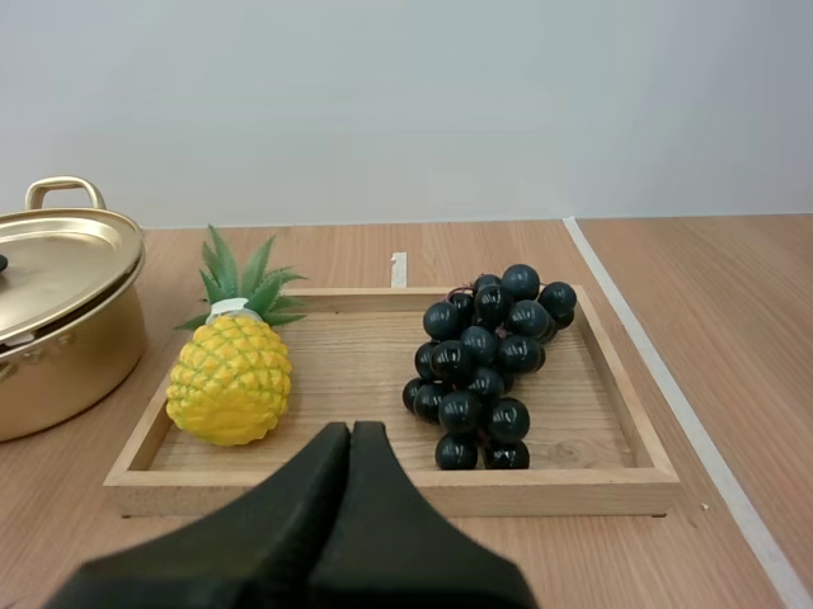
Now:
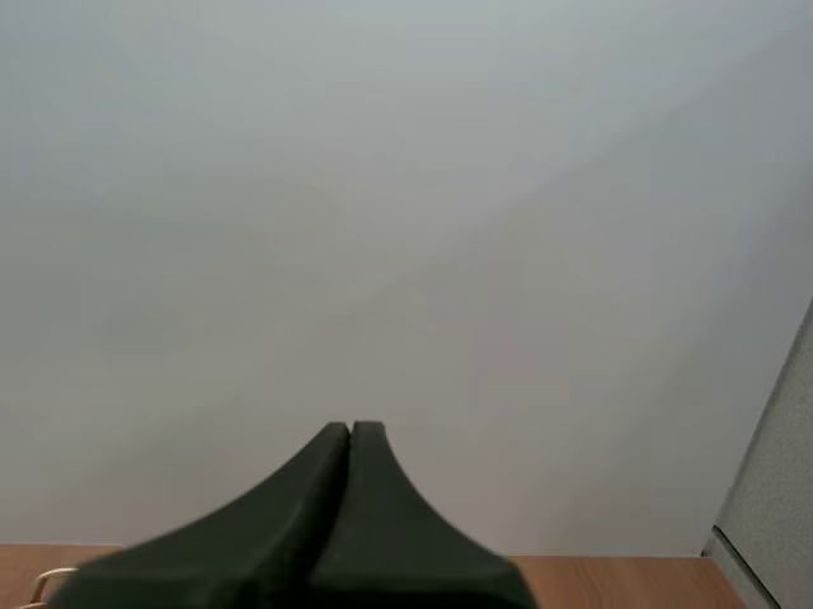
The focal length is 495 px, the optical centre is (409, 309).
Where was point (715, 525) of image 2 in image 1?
out of view
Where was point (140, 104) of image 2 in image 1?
out of view
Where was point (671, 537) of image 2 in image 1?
[794, 183]
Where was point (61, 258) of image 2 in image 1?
out of view
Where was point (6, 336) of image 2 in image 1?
out of view
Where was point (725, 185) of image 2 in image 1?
out of view
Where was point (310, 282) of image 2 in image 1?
out of view
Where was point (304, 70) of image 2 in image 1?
out of view
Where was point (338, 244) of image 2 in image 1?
out of view
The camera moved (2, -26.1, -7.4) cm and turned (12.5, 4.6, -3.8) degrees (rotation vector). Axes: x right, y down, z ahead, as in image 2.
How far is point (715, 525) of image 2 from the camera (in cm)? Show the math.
Same point in image 1: out of view, so can't triangulate
Depth ≈ 56.9 cm
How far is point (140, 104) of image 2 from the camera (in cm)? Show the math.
Same point in image 1: out of view, so can't triangulate
Depth ≈ 35.0 cm
